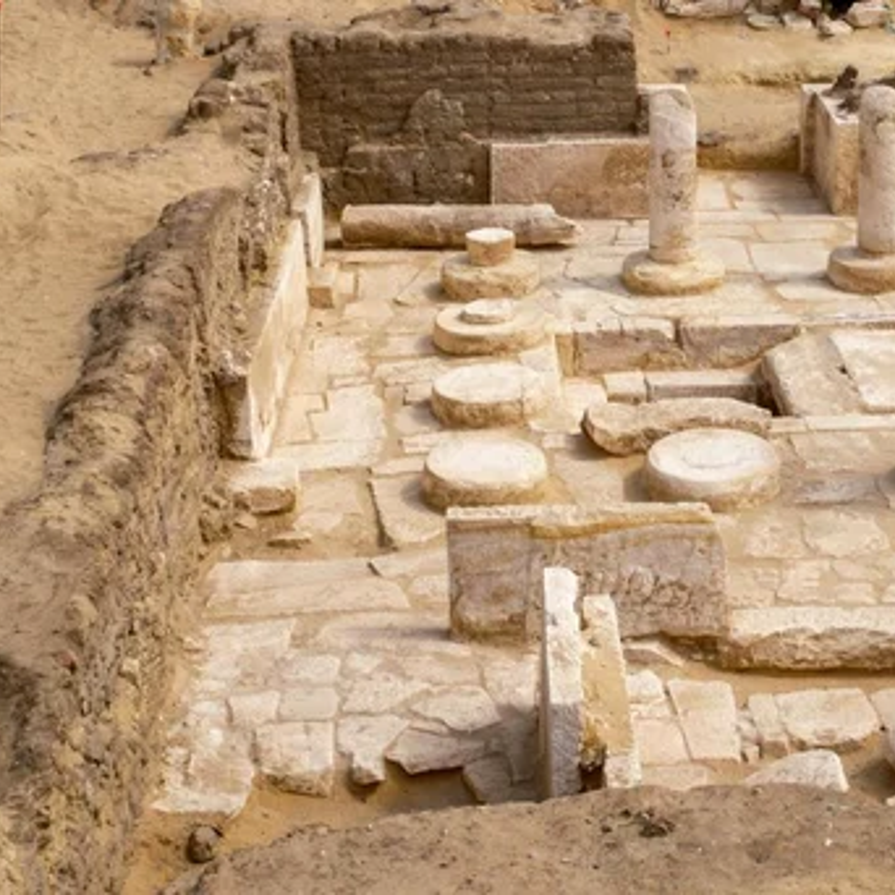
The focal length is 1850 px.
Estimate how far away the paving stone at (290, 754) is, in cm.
713.3
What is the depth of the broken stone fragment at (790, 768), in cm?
638.3
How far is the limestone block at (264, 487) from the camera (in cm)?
928.9
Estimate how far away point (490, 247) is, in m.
12.500
